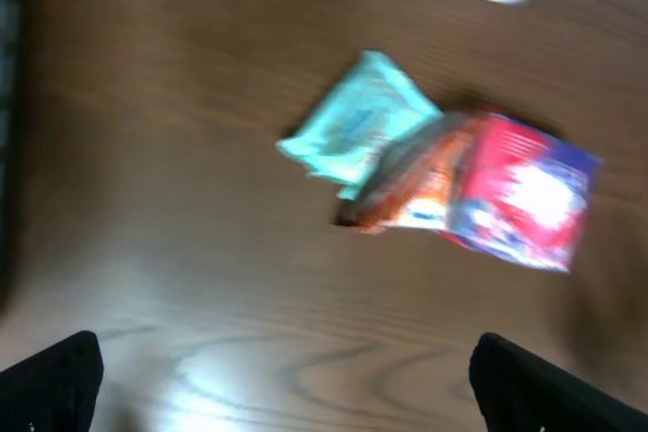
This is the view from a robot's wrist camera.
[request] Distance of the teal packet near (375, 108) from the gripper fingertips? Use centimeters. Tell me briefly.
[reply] Close to 30.1 cm.
